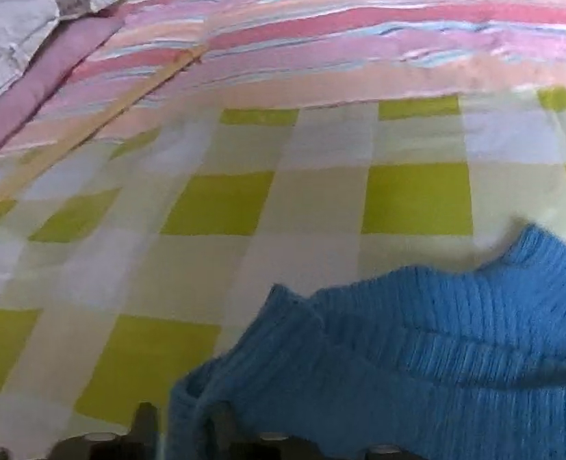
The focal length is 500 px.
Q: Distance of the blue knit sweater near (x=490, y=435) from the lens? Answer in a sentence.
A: The blue knit sweater near (x=490, y=435) is at a depth of 13.2 centimetres.
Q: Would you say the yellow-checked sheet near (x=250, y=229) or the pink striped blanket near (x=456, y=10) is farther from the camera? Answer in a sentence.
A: In this photo, of the yellow-checked sheet near (x=250, y=229) and the pink striped blanket near (x=456, y=10), the more distant one is the pink striped blanket.
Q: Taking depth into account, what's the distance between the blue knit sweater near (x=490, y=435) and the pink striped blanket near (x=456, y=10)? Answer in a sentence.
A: distance from the blue knit sweater near (x=490, y=435) to the pink striped blanket near (x=456, y=10) is roughly 42.1 centimetres
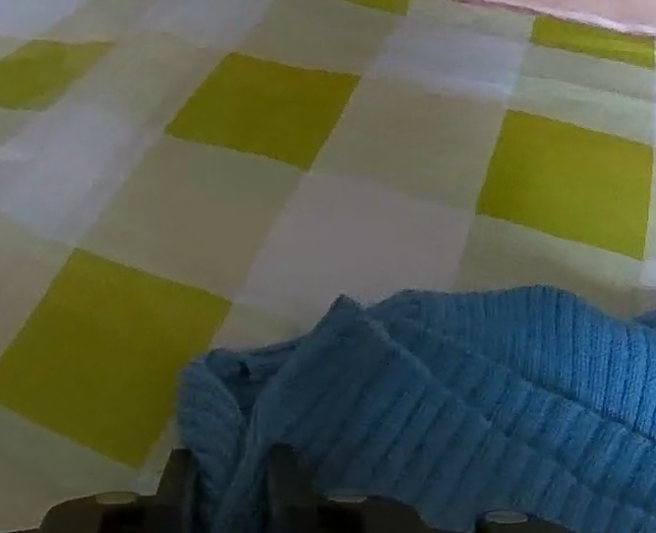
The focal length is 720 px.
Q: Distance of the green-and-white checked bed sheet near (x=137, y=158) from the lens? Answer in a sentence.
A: The green-and-white checked bed sheet near (x=137, y=158) is at a depth of 24.6 centimetres.
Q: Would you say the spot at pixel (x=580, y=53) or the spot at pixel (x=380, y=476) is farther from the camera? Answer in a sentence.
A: In this photo, of the spot at pixel (x=580, y=53) and the spot at pixel (x=380, y=476), the more distant one is the spot at pixel (x=580, y=53).
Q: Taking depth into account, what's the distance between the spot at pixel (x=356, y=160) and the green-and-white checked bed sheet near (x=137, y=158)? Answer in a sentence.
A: distance from the spot at pixel (x=356, y=160) to the green-and-white checked bed sheet near (x=137, y=158) is roughly 7.5 centimetres
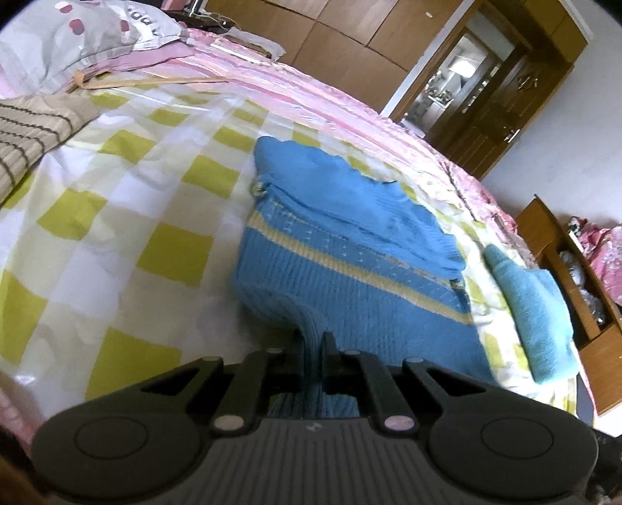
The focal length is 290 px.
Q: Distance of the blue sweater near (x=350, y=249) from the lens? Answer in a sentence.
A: The blue sweater near (x=350, y=249) is at a depth of 32.5 centimetres.
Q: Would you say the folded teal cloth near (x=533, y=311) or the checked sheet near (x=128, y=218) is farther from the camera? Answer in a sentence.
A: In this photo, of the folded teal cloth near (x=533, y=311) and the checked sheet near (x=128, y=218), the more distant one is the folded teal cloth.
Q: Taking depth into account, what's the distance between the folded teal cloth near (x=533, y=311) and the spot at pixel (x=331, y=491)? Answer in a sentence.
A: distance from the folded teal cloth near (x=533, y=311) to the spot at pixel (x=331, y=491) is roughly 57.0 centimetres
